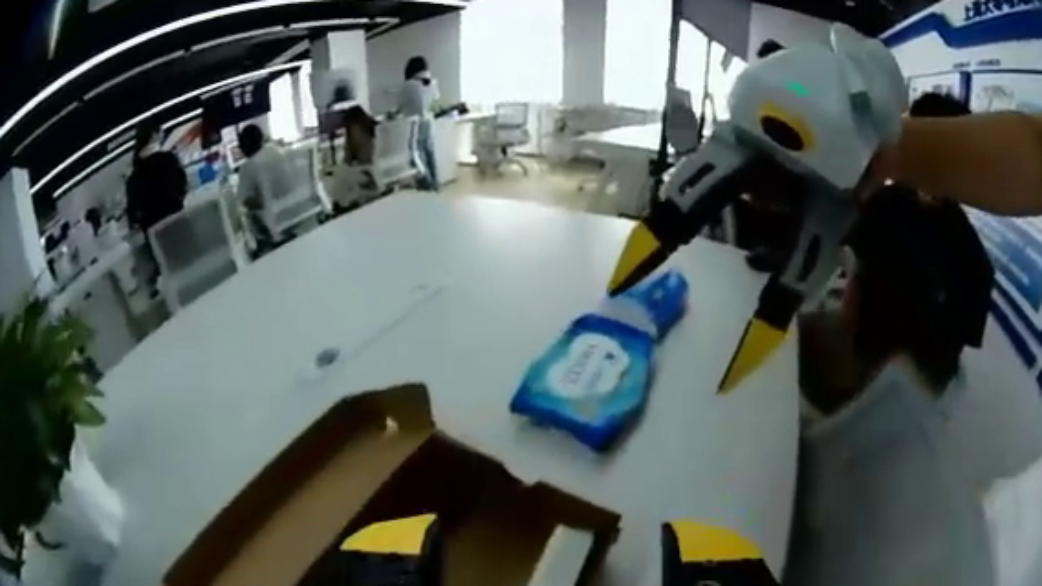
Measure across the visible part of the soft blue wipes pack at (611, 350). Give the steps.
True size ≈ 11.3 cm
Endpoints: (569, 328), (651, 372)
Apparent size = √((651 - 569)² + (372 - 328)²) = 93 px
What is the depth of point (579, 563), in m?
0.221
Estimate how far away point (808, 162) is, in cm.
13.4
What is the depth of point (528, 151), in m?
4.477
